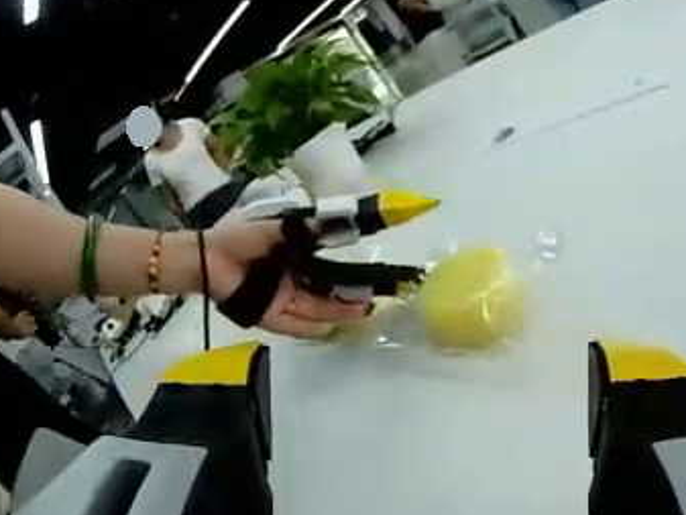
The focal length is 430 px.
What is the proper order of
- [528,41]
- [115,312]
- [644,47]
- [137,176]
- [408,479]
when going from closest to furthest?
[408,479]
[644,47]
[528,41]
[115,312]
[137,176]

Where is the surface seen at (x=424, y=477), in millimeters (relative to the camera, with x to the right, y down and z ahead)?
(43, 142, 245)

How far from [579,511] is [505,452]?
6.3 cm

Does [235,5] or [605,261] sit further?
[235,5]

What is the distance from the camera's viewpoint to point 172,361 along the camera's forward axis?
0.776 metres

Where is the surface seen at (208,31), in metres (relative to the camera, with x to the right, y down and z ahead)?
(-1.848, -2.736, 4.772)

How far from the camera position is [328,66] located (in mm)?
835

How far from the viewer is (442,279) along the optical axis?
1.079 ft

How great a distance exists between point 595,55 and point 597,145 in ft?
0.997

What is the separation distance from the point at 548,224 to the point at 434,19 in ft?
9.817

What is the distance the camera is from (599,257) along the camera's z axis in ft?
0.895

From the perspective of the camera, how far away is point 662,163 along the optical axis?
28.1cm

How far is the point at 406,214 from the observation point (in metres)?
0.342

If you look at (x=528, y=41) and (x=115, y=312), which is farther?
(x=115, y=312)

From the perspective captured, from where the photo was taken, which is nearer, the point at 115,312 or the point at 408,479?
the point at 408,479

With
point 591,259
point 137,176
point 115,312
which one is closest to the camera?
point 591,259

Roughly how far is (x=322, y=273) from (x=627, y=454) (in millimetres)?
315

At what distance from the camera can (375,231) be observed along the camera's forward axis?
354mm

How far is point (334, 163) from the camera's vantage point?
2.967 feet

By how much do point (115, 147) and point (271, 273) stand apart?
6229 millimetres

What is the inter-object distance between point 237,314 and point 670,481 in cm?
32.9

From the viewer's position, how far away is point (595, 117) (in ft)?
1.369

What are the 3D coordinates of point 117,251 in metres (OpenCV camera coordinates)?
(-0.186, 0.005, 0.319)
